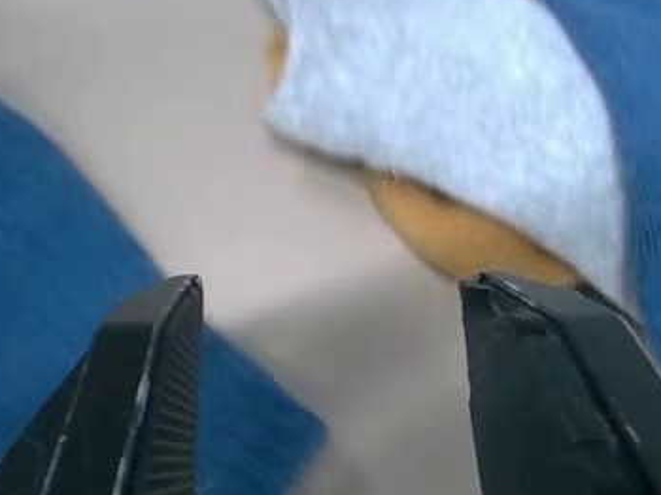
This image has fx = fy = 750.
i need the depth for the spot at (144, 341)
About 7.4 cm.
am i right that the spot at (637, 165) is further from camera than the spot at (471, 354)
Reply YES or NO.
YES.
How much more depth does the spot at (437, 93) have than the spot at (318, 403)?
About 3.0 cm.
what depth is the spot at (303, 409) at
About 14.9 cm.
Checking: how far is the spot at (303, 409) from the spot at (637, 165)?
About 9.2 cm.
Quick one: depth of the spot at (76, 214)?
About 16.5 cm.
